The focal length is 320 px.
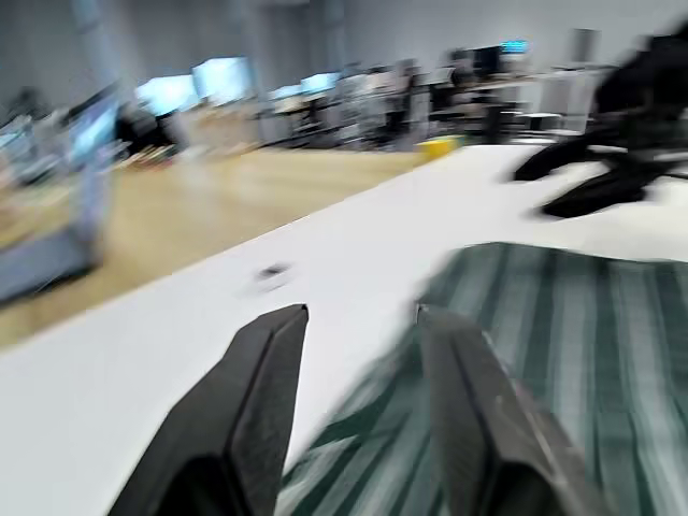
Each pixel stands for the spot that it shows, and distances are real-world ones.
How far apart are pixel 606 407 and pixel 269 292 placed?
0.865ft

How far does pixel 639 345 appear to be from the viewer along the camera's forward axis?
208 mm

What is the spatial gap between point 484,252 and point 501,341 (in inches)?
4.88

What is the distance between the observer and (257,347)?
0.230ft

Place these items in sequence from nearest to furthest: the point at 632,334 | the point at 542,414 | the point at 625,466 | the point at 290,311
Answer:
the point at 542,414
the point at 290,311
the point at 625,466
the point at 632,334

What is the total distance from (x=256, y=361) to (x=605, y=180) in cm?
30.0

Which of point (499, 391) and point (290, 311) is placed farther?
point (290, 311)

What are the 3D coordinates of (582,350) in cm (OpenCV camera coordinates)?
(14.8, 4.4, 21.0)

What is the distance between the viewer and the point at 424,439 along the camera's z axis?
0.174m

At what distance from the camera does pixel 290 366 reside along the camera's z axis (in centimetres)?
8.2

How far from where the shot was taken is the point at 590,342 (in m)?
0.215

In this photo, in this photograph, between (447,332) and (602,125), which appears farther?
(602,125)

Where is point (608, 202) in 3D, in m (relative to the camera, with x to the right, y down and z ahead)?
(0.201, -0.062, 0.255)

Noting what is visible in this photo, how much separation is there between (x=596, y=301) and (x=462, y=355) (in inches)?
9.54

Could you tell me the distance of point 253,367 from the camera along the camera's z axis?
6.5cm

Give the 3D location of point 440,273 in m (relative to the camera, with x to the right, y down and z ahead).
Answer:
(0.082, -0.008, 0.300)

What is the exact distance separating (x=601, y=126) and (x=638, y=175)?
5.5 cm

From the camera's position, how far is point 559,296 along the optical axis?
25.8 cm

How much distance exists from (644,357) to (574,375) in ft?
0.158

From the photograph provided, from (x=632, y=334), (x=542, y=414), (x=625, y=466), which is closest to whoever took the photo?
(x=542, y=414)

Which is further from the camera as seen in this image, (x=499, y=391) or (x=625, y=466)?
(x=625, y=466)

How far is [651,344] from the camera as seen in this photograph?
207mm

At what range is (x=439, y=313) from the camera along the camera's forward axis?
83 millimetres
